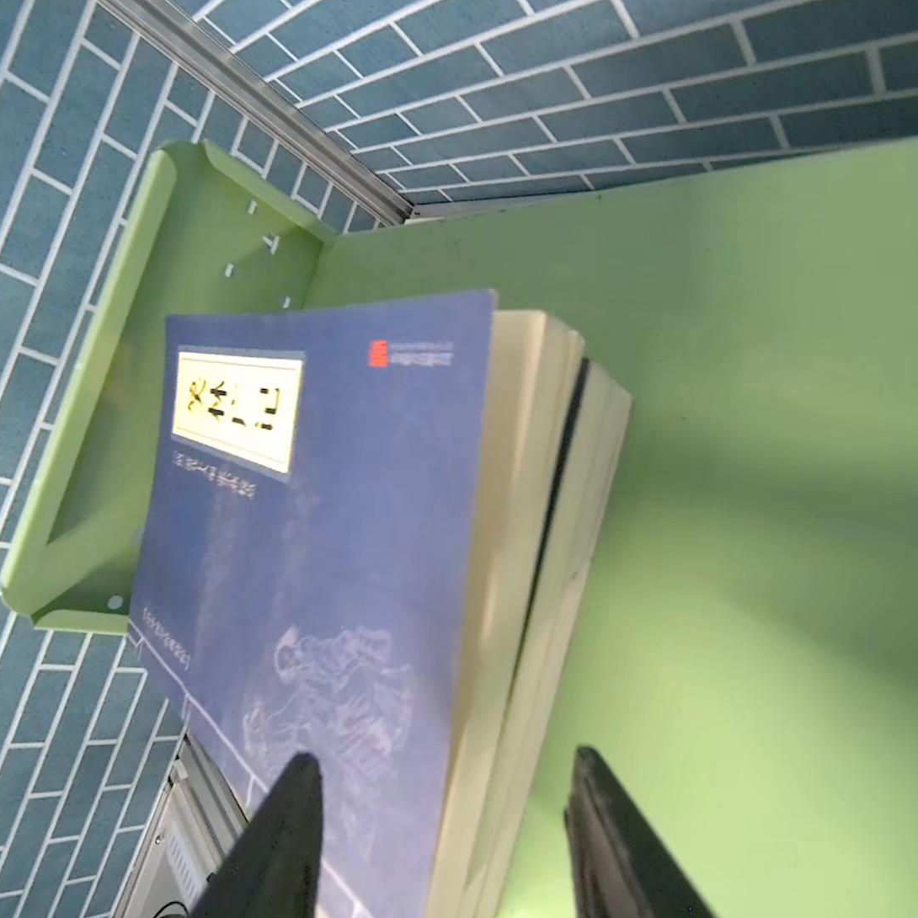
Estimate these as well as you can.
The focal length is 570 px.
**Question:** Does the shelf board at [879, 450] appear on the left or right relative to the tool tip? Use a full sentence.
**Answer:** To reach the shelf board at [879, 450], the hand has to go right.

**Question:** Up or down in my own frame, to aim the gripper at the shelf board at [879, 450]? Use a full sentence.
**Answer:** In the gripper frame, the vertical direction toward the shelf board at [879, 450] is up.

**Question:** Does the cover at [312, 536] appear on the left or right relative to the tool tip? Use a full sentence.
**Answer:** To reach the cover at [312, 536], the hand has to go left.

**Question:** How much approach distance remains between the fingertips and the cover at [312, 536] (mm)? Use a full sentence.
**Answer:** The gripper's remaining advance to be level with the cover at [312, 536] is 65 millimetres.

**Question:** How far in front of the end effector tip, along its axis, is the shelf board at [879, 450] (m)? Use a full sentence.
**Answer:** The fingertips would draw even with the shelf board at [879, 450] after a forward move of 0.040 metres.

